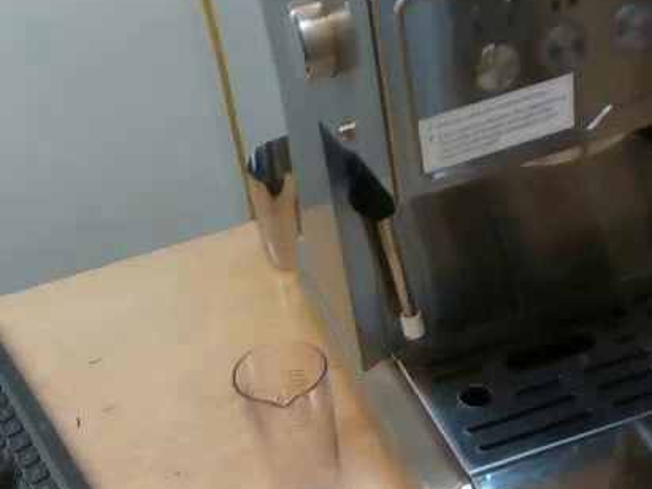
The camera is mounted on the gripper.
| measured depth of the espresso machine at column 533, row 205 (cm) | 58.3 |
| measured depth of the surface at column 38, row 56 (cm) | 116.0 |
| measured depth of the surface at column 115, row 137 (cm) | 123.4 |
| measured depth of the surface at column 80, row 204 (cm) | 126.0 |
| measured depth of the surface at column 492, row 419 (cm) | 53.7 |
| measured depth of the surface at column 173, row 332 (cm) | 75.8 |
